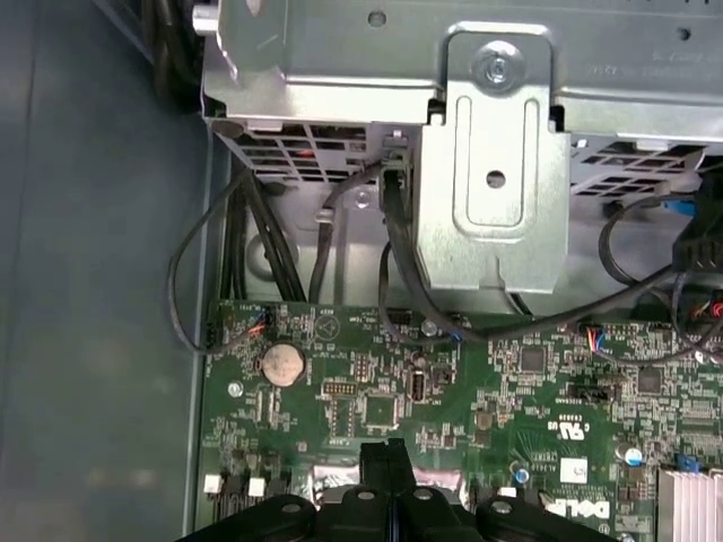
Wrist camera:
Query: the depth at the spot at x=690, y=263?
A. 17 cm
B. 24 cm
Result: A
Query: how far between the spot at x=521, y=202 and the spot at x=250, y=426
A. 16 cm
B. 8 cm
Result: A
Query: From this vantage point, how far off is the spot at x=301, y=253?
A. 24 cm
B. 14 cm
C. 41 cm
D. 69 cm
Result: A
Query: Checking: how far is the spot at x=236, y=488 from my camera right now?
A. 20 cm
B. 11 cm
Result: A
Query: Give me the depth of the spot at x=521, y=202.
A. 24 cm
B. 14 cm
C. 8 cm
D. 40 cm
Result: B
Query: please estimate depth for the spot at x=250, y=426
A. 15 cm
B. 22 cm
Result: B
